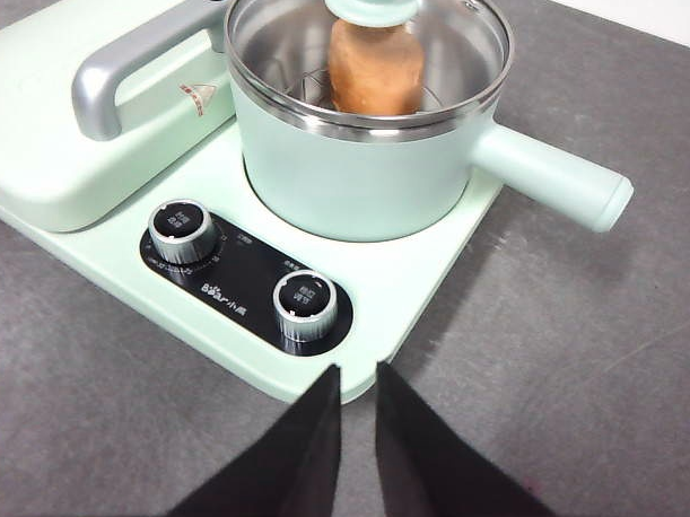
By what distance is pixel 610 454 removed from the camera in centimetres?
29.2

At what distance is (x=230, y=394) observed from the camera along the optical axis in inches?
11.94

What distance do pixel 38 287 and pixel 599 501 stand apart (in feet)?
1.196

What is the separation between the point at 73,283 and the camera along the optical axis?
34.4cm

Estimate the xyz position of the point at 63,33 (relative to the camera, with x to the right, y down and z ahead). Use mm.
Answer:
(-197, -158, 362)

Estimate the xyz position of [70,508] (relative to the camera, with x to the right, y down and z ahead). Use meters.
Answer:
(-0.140, 0.128, 0.265)

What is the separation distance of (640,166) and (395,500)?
438mm

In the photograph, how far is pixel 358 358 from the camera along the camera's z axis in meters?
0.264

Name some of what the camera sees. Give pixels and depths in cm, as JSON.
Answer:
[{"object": "black control panel", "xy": [244, 285], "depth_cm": 28.4}, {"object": "triangular warning sticker", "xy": [198, 96], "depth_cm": 33.2}, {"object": "steel griddle handle", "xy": [128, 68], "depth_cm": 28.8}, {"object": "orange-brown wrinkled potato", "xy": [376, 66], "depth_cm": 27.6}, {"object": "straight side handle", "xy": [551, 175], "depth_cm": 26.3}]

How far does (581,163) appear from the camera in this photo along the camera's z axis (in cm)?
26.1

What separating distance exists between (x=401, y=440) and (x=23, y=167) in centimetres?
28.7

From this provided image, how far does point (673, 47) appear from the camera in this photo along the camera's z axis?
0.548 m

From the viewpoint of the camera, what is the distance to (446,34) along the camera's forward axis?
31.1cm

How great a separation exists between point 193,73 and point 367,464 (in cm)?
26.5

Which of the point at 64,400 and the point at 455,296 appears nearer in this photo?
the point at 64,400

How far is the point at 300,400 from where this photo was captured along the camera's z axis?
0.331 feet

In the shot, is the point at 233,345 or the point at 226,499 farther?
the point at 233,345
